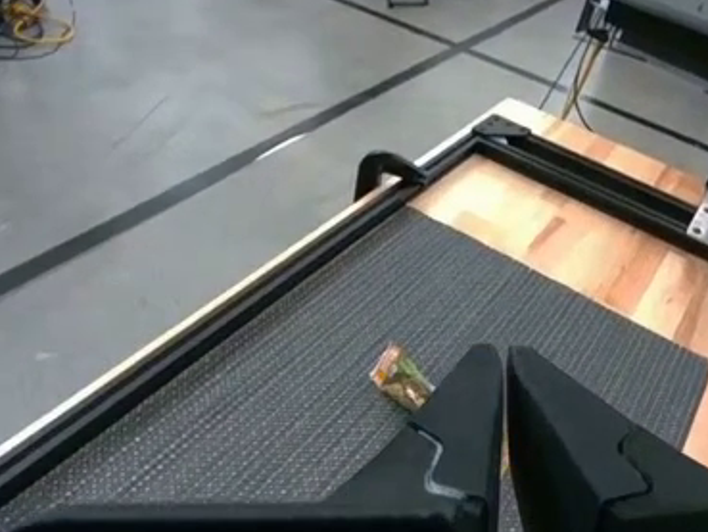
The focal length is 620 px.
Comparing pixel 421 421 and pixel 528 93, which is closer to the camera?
pixel 421 421

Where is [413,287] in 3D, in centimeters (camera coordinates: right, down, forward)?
(5.9, 2.0, 60.2)

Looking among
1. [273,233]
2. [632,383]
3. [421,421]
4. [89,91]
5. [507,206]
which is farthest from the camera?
[89,91]

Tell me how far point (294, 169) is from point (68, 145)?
767mm

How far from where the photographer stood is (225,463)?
17.97 inches

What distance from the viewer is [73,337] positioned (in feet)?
5.38

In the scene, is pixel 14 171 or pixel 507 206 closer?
pixel 507 206

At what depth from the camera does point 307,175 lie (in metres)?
2.23

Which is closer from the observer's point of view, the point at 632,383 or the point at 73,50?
the point at 632,383

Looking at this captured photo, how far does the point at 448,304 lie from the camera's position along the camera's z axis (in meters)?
0.59

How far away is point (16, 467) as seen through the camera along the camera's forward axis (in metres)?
0.44

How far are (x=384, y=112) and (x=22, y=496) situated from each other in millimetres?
2342

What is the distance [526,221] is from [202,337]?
37.4 centimetres

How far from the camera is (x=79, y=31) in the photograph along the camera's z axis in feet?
9.59

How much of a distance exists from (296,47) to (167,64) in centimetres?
59.8

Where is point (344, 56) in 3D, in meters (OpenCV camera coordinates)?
(-0.036, -0.992, 2.976)

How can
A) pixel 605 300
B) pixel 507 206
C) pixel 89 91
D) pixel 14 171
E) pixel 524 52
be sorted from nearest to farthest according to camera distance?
pixel 605 300, pixel 507 206, pixel 14 171, pixel 89 91, pixel 524 52

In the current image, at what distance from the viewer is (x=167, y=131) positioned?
2.38 meters

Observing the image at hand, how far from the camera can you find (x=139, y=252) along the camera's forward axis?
6.182ft

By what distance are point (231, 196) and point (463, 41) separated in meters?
1.79

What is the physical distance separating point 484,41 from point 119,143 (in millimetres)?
1969

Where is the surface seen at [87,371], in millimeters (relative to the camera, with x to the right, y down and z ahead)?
(-618, 248, 1564)

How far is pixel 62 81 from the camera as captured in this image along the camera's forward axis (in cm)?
260.1
